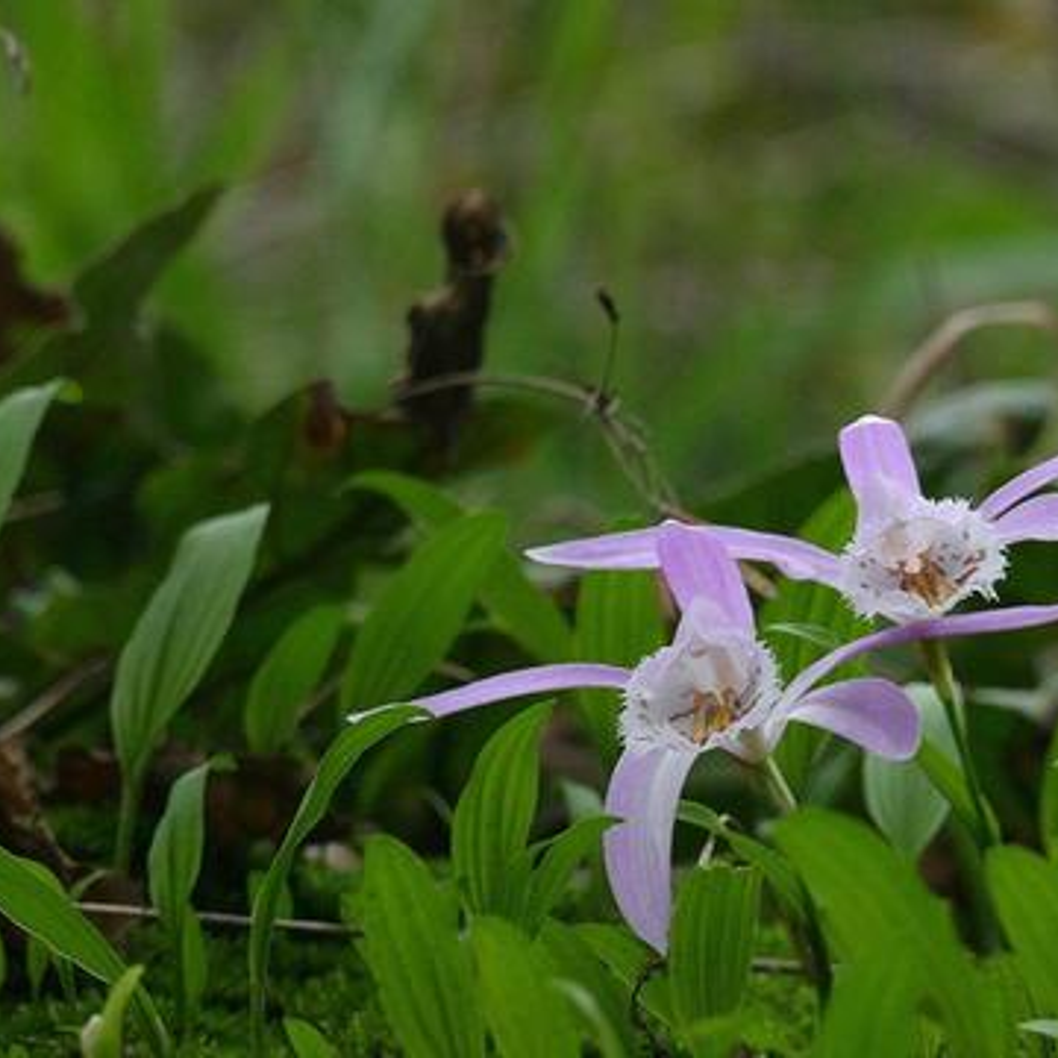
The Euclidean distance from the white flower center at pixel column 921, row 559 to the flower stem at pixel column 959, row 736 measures 2.1 cm.
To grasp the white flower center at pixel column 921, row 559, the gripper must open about 1.8 cm.
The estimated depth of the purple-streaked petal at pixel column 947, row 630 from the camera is 42.6 cm.
